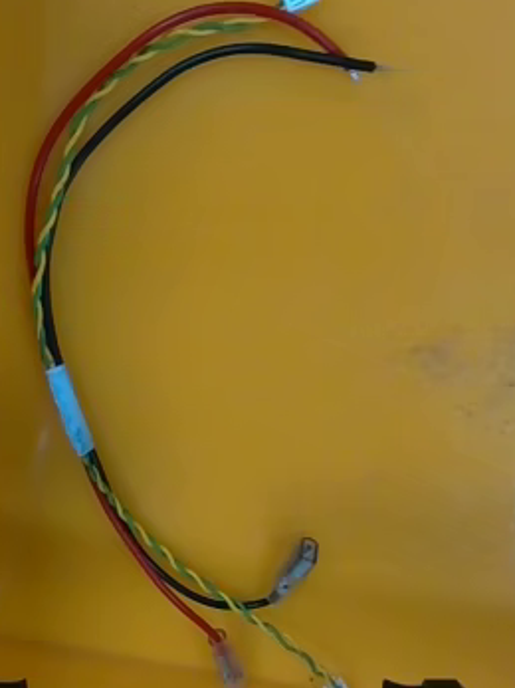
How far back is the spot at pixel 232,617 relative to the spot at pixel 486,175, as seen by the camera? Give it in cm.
Approximately 5.7 centimeters
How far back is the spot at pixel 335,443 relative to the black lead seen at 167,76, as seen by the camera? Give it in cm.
Approximately 3.5 centimeters
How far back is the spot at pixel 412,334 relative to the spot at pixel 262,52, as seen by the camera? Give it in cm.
Approximately 2.4 centimeters
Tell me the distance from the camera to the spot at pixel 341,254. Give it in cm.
Approximately 15.8 centimeters
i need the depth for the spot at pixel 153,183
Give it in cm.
Approximately 15.3 centimeters
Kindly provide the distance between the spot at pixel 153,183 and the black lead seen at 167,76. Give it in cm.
Approximately 2.1 centimeters
